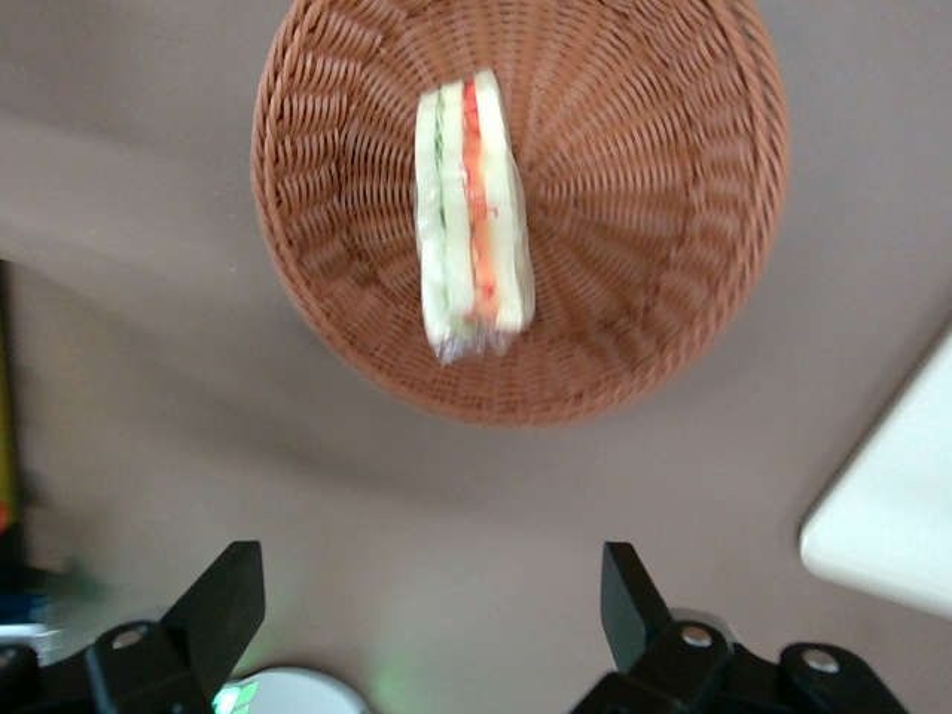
Which side of the image has the tray near (893, 521) in it, left or right?
Answer:
right
Would a small pan to the left move the basket near (655, 223) closer to the edge of the picture?
Answer:
yes
